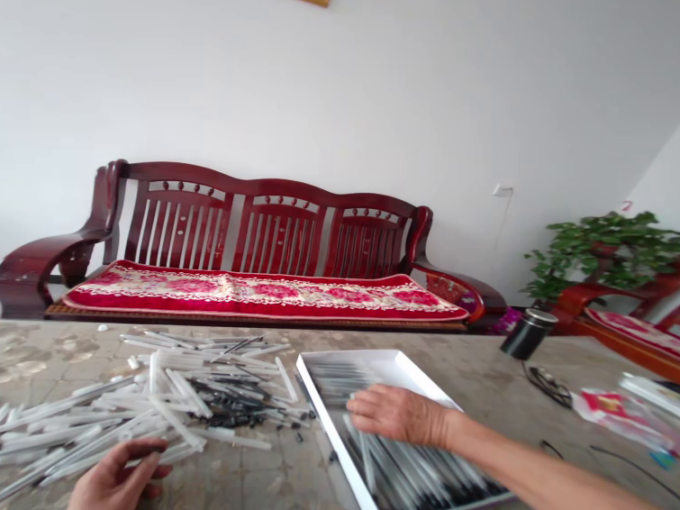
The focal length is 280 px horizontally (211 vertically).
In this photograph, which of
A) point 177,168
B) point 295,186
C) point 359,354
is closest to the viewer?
point 359,354

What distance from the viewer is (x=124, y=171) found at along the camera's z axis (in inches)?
41.70

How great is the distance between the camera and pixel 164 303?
84.5cm

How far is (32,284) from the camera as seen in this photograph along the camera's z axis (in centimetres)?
65.4

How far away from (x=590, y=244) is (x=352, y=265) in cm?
161.6

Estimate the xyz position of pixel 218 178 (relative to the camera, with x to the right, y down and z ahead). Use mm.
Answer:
(-582, -490, 1254)

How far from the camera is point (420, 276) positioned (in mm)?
1752

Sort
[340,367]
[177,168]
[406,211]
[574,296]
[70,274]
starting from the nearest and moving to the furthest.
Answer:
[340,367], [70,274], [177,168], [406,211], [574,296]

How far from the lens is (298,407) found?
501mm

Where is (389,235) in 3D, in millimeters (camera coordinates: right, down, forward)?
(271, -153, 1716)

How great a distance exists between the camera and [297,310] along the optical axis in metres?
1.054

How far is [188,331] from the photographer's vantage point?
613mm

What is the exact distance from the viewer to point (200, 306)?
898mm

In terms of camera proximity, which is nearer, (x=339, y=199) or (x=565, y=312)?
(x=339, y=199)

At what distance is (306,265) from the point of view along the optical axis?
59.84 inches

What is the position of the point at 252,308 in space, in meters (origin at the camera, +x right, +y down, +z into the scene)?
(-0.310, 0.252, 0.984)

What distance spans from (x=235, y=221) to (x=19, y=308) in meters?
0.888

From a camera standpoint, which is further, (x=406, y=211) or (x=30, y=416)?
(x=406, y=211)

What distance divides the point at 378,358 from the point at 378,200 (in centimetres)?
119.8

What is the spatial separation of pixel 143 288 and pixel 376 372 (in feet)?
2.790

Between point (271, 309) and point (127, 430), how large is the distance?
652 mm

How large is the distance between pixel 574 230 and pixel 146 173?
2.647 m
